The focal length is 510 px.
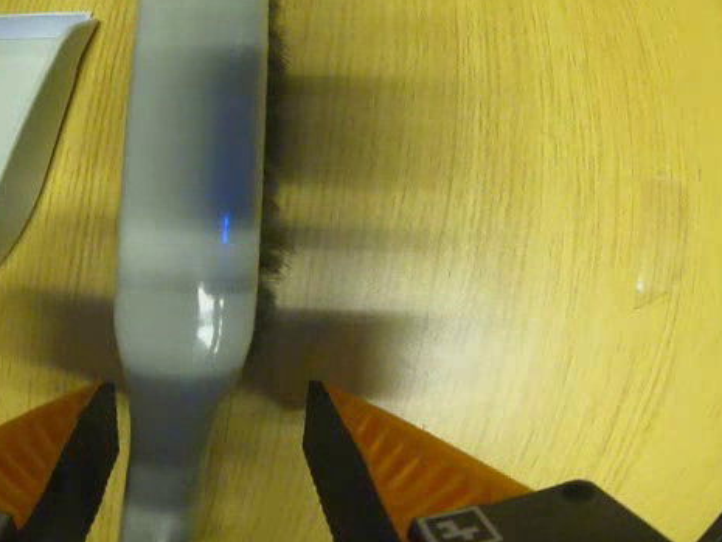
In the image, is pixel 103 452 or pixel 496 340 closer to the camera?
pixel 103 452

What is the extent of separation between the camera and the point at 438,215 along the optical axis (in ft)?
0.52

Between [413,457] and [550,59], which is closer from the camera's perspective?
[413,457]

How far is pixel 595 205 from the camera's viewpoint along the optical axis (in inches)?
6.66

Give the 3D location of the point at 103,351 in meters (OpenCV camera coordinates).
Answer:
(-0.085, 0.034, 0.151)

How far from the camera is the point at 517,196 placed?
0.16 meters

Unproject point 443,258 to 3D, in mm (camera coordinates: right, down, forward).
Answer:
(27, -4, 162)

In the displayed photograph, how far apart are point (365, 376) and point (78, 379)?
0.10 m

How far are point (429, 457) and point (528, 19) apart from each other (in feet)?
0.55

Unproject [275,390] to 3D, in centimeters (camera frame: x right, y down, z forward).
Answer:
(-2.6, 4.6, 16.0)

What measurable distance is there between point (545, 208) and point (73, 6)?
192 mm

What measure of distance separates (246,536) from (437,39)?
0.22 metres

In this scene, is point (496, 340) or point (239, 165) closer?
point (239, 165)

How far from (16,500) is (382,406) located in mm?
120

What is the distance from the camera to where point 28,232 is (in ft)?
0.47

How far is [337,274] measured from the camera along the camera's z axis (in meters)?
0.16

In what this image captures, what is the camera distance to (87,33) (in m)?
0.13

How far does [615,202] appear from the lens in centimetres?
17.1

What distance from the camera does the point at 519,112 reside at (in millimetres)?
161

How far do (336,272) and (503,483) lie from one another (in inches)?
3.53

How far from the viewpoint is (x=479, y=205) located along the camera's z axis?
16.2cm
